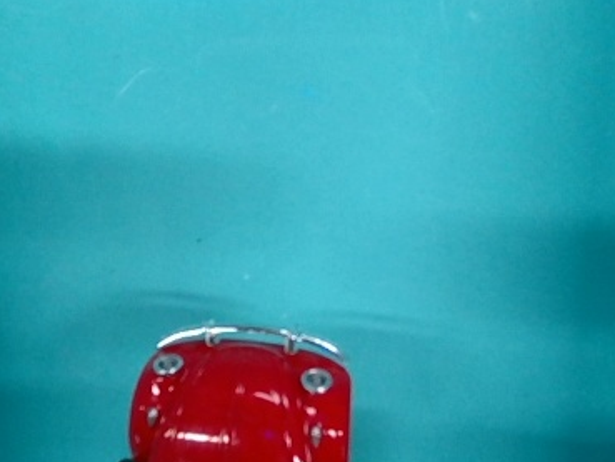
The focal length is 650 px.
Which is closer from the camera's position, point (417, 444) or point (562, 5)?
point (562, 5)

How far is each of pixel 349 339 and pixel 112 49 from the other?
10.6 centimetres

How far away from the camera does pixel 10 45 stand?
0.175m

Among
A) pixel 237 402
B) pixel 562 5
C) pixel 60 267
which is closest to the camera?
pixel 237 402

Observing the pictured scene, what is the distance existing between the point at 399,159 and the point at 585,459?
11.5cm

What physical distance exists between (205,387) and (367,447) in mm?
93

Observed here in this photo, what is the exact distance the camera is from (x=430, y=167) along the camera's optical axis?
182mm

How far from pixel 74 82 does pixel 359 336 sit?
0.109 metres

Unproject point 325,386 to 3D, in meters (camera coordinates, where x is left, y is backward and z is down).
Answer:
(-0.004, -0.133, 0.032)

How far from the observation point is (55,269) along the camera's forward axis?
0.191 metres

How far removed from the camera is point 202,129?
0.590ft

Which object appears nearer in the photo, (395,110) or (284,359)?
(284,359)

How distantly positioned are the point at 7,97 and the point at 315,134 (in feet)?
0.283

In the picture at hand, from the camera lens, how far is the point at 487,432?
202 mm

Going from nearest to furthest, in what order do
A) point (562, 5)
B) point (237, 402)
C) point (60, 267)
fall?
1. point (237, 402)
2. point (562, 5)
3. point (60, 267)

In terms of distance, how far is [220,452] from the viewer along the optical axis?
12.0 cm

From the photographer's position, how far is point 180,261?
0.189 meters

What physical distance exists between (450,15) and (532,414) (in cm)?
12.2

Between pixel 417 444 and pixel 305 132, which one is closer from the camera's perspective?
pixel 305 132

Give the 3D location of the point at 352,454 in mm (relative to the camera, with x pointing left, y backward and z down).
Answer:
(-14, -204, 72)

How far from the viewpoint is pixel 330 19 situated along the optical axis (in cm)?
17.2

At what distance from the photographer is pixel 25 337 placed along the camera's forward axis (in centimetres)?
19.7

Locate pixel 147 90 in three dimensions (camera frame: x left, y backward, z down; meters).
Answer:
(0.044, -0.178, -0.038)
